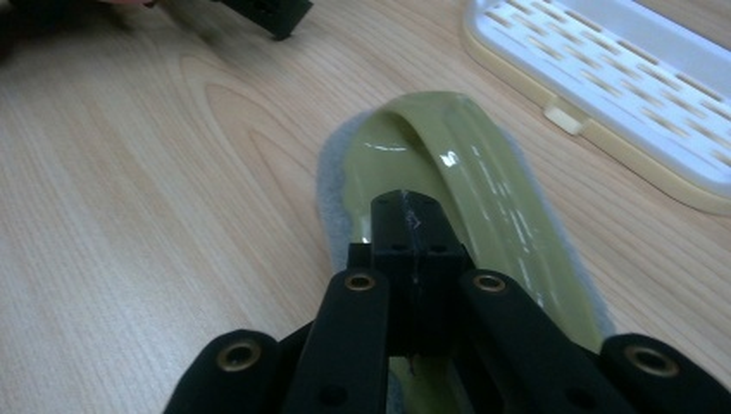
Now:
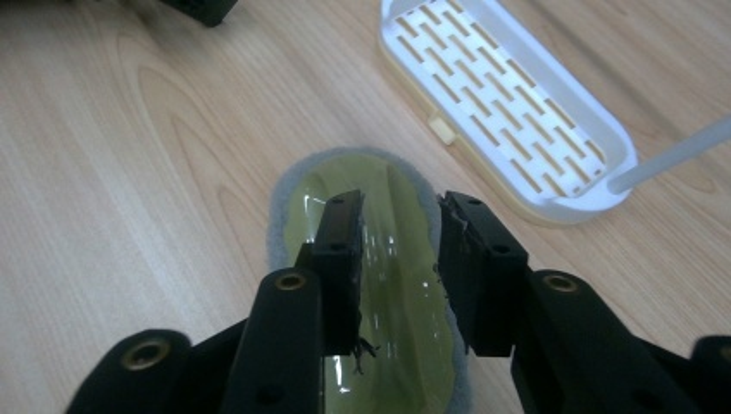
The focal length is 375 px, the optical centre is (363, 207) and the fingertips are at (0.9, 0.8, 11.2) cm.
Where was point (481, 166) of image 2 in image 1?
[629, 151]
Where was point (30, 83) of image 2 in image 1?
[85, 110]
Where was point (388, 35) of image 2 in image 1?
[483, 26]
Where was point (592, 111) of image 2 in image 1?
out of view
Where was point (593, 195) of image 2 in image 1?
out of view
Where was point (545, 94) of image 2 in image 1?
[673, 69]
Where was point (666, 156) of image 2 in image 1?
out of view
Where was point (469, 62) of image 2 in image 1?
[576, 46]
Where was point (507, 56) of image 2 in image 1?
[616, 37]
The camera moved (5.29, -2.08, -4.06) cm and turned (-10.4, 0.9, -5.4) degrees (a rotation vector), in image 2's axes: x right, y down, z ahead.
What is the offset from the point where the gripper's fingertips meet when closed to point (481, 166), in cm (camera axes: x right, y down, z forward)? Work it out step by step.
Match in image 1: (629, 151)
Lens distortion: small
With the camera's turn undone = (629, 151) rotated by (10.4, -0.9, 5.4) degrees = (638, 106)
Shift in x = 638 − 481 = 157 px
Pixels from centre = 638 − 363 = 275 px
Depth = (focal length × move right − pixels from centre × move ahead) / shift = (375 × 5.29 − 275 × (-4.06)) / 157 = (1983.75 − (-1116.5)) / 157 = 3100.25 / 157 = 19.7 cm
Right of the camera = (x − centre x) × depth / focal length = (481 − 363) × 19.7 / 375 = 6.2 cm
Down from the camera = (y − centre y) × depth / focal length = (166 − 207) × 19.7 / 375 = -2.2 cm
Offset = (right, down, depth) − fingertips = (6.2, -2.2, 19.7) − (0.9, 0.8, 11.2) = (5.3, -3.0, 8.5) cm
Between the fingers? no
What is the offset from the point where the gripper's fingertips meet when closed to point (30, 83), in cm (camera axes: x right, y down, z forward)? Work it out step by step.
Match in image 1: (85, 110)
Lens distortion: small
With the camera's turn undone = (85, 110) rotated by (10.4, -0.9, 5.4) degrees = (69, 2)
Shift in y = 2 − 83 = -81 px
Pixels from centre = 2 − 207 = -205 px
Depth = (focal length × move down − pixels from centre × move ahead) / shift = (375 × (-2.08) − (-205) × (-4.06)) / (-81) = (-780 − 832.3) / (-81) = -1612.3 / (-81) = 19.9 cm
Right of the camera ≈ -17.9 cm
Down from the camera ≈ -6.7 cm
Offset = (right, down, depth) − fingertips = (-17.9, -6.7, 19.9) − (0.9, 0.8, 11.2) = (-18.8, -7.5, 8.7) cm
Between the fingers? no
